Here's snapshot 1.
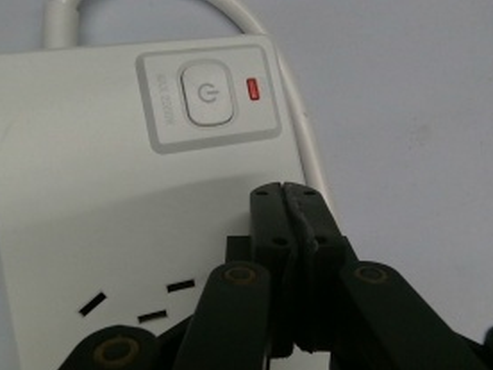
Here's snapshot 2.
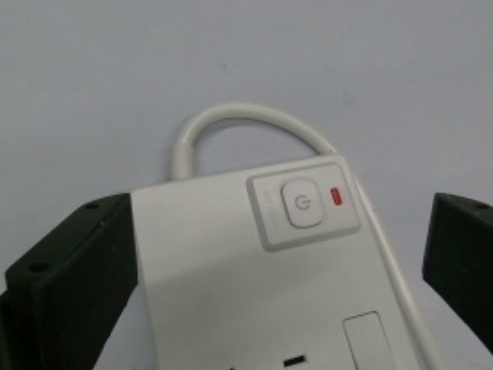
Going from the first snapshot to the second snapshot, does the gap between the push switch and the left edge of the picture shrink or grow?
Grow.
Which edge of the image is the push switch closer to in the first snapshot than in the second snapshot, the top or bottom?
Top.
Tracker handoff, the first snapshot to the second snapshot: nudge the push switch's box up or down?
Down.
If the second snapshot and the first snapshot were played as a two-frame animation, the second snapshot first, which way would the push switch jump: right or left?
Left.
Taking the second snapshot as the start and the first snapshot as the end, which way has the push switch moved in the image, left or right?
Left.
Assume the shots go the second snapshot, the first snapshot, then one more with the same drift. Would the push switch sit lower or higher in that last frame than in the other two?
Higher.
